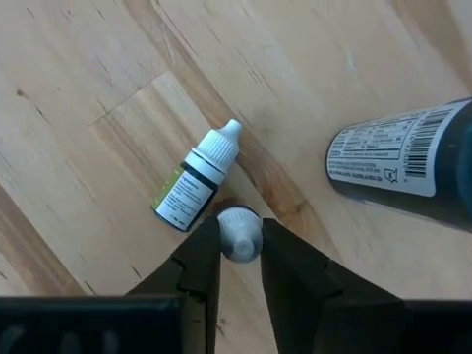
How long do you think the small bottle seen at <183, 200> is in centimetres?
5.0 centimeters

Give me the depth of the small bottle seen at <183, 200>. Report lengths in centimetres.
12.5 centimeters

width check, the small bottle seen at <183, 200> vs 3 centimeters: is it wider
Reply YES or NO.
NO

